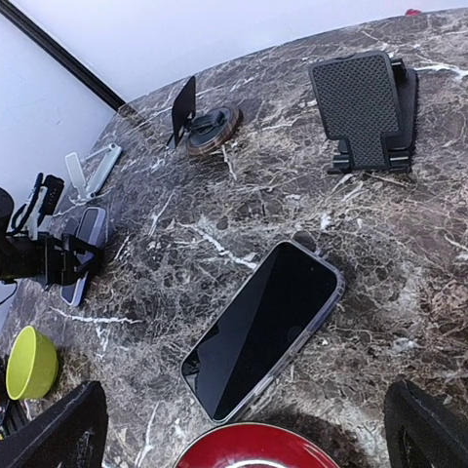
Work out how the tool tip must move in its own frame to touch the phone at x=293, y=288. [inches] Right: 1.4 inches, down: 2.1 inches, forward: 5.6 inches
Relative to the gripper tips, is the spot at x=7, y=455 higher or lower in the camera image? Lower
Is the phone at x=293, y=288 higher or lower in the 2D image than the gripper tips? Higher
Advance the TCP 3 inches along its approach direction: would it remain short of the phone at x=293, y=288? Yep
